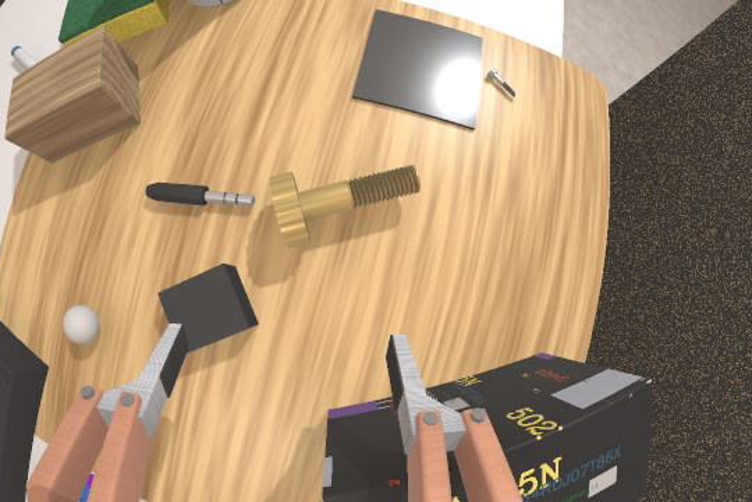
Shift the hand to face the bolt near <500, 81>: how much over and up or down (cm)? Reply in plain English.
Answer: For the TCP to aim directly at the bolt near <500, 81>, the required in-plane correction is 13.4 cm right and 9.0 cm up.
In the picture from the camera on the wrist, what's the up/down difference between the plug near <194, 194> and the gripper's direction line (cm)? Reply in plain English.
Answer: The up/down move of the end effector in its own frame that lines it up with the plug near <194, 194> is 2.3 cm up.
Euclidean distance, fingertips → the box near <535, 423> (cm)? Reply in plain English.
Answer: Measured from the fingertips, the box near <535, 423> is 9.9 cm away.
